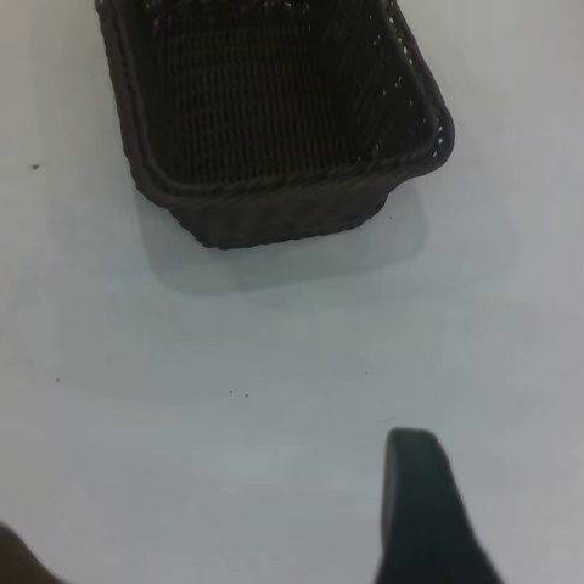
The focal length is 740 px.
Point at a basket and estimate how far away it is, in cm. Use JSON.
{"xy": [273, 122], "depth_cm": 56.4}
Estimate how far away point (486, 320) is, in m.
0.49
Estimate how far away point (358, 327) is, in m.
0.48
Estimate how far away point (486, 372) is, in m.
0.47
